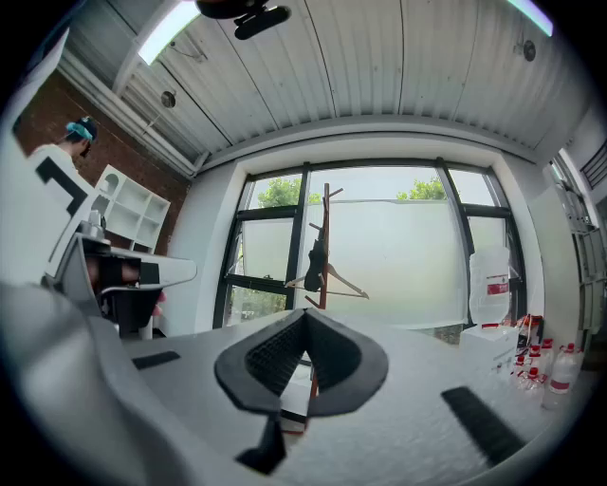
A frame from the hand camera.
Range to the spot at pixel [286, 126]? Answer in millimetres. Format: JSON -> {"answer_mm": 1481}
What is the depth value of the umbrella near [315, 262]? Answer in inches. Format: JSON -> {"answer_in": 25.7}
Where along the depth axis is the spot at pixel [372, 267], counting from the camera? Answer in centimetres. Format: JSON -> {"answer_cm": 118.2}
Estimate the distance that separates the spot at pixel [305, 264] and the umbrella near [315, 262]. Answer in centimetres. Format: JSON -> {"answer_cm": 73.4}
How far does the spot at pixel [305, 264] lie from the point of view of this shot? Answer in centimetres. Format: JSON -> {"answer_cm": 137.3}
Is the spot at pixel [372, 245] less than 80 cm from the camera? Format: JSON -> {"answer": false}
